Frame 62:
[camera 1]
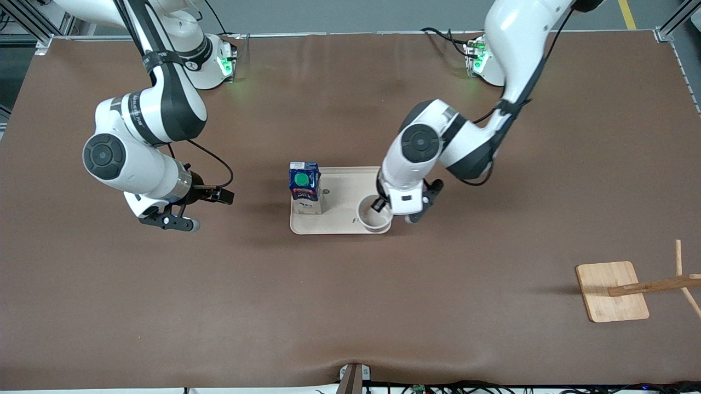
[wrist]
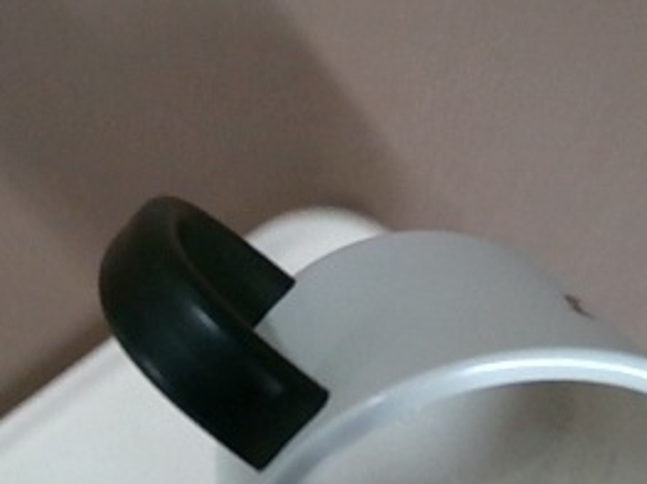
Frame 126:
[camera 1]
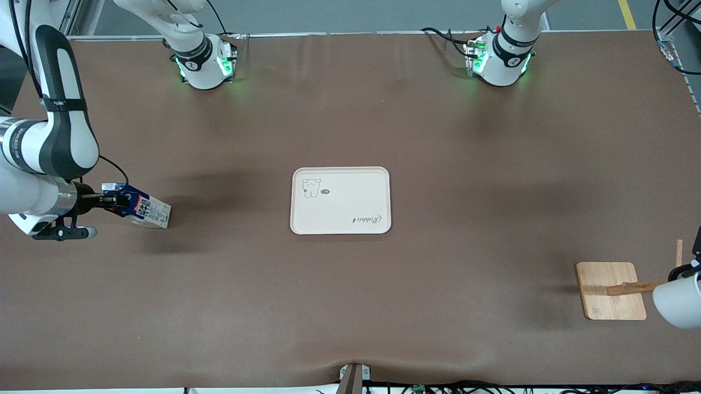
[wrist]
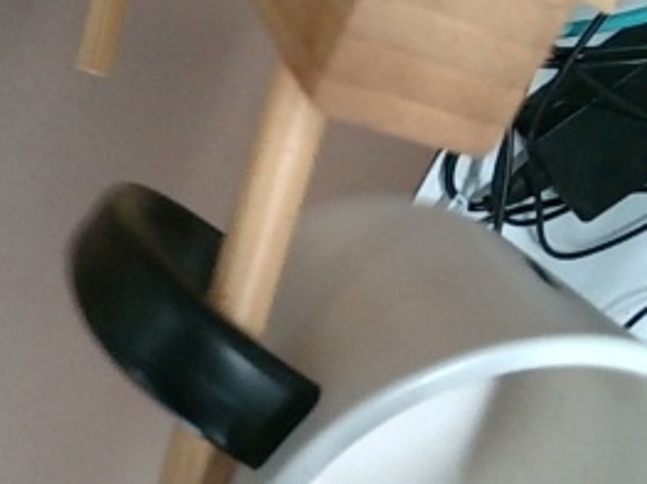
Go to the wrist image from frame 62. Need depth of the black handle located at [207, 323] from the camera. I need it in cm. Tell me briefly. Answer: Somewhere near 12.8 centimetres.
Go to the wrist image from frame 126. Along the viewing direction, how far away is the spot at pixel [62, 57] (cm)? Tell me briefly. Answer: 45.6 centimetres, roughly.
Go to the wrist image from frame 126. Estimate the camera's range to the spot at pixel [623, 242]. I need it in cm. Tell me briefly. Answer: Depth: 65.7 centimetres.
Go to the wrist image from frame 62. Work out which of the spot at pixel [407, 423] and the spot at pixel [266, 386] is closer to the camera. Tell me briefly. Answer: The nearer one is the spot at pixel [266, 386].
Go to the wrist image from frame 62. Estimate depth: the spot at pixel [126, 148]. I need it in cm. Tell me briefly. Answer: About 29.8 centimetres from the camera.
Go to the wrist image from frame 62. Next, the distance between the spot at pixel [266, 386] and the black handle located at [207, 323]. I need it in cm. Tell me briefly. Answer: Straight line: 1.2 centimetres.
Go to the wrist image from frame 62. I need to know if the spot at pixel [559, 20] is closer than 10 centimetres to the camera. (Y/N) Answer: N
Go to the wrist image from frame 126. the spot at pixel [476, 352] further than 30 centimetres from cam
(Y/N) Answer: N
